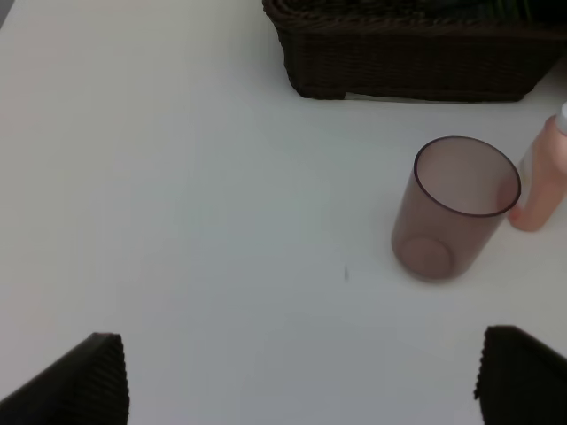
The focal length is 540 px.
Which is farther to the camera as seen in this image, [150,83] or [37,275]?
[150,83]

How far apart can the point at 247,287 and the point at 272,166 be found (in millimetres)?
131

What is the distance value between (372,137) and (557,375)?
1.488ft

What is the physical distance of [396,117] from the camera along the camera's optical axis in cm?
55.3

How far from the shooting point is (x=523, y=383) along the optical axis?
0.337 feet

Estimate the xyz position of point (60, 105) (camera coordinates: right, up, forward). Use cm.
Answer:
(-22.2, 10.3, 54.3)

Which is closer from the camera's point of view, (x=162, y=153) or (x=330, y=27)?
(x=330, y=27)

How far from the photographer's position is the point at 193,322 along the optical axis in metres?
0.404

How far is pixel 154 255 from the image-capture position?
0.440 metres

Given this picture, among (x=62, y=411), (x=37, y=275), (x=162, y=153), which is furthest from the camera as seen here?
(x=162, y=153)

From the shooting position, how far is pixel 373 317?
1.357 feet

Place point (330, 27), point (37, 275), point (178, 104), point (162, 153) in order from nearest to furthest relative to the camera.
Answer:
point (37, 275)
point (330, 27)
point (162, 153)
point (178, 104)

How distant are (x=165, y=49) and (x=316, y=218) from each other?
282 mm

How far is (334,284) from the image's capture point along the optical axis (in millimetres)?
430

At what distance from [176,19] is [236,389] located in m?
0.450

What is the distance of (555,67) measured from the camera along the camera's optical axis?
606 millimetres

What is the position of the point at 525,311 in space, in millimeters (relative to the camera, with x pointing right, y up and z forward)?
(189, -80, 423)

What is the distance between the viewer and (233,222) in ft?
1.521

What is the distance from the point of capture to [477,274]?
443 millimetres

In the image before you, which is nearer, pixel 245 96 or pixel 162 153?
pixel 162 153

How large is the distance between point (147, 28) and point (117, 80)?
9.4cm

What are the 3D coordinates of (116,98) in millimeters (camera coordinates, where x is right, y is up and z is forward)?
(-169, 112, 553)

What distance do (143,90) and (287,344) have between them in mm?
315
